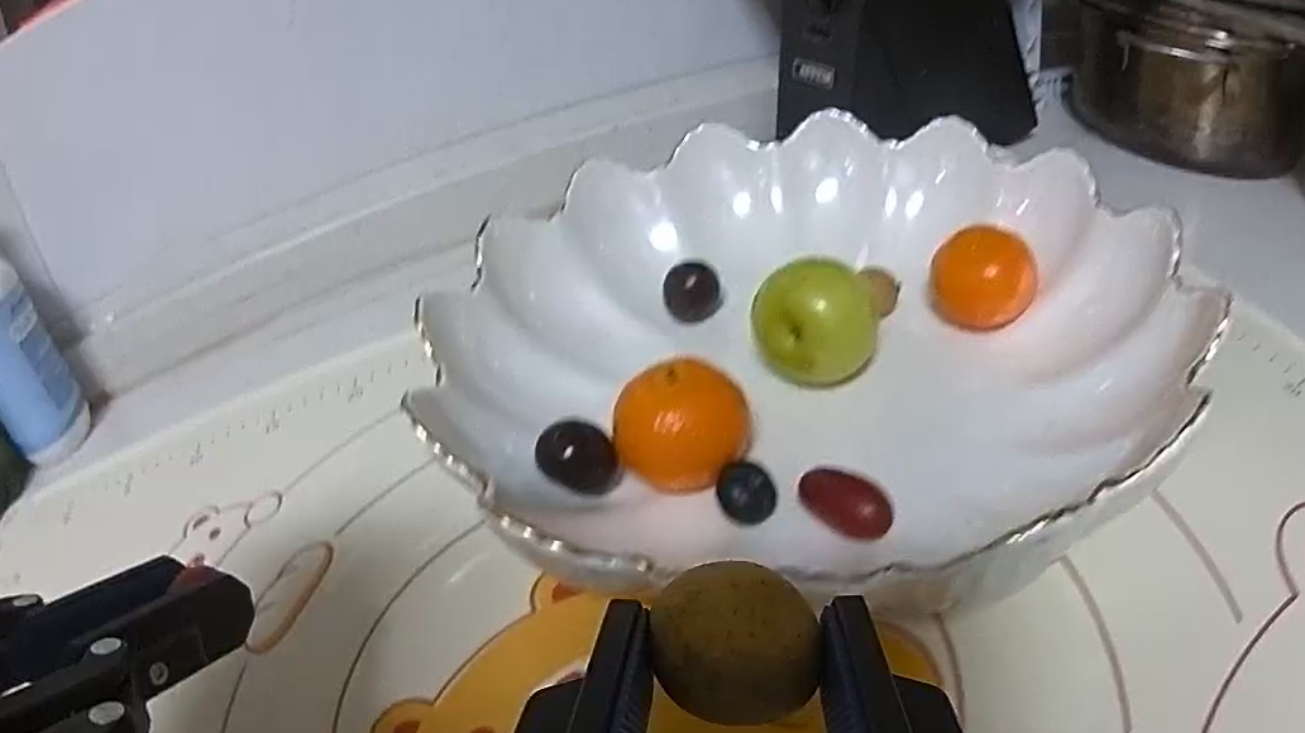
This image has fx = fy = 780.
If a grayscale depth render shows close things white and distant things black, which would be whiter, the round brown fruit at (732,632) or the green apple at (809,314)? the round brown fruit
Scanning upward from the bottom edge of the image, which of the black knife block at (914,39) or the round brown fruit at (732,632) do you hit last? the black knife block
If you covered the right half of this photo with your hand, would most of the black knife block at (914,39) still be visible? no
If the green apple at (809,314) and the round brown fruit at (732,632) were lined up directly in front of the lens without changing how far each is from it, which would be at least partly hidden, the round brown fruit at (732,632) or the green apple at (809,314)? the green apple
